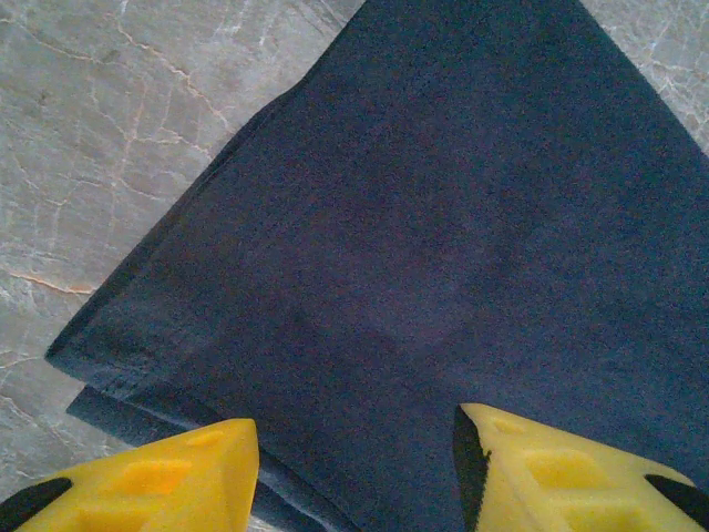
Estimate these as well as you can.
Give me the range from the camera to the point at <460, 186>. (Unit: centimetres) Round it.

13 centimetres.

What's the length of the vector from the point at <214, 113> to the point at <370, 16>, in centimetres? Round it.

They're about 5 centimetres apart.

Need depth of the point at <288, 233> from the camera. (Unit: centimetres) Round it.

Its depth is about 13 centimetres.

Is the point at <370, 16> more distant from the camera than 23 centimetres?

No

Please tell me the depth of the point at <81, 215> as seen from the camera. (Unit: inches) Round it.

I'd estimate 5 inches.

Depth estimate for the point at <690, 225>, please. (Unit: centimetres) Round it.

I'd estimate 14 centimetres.

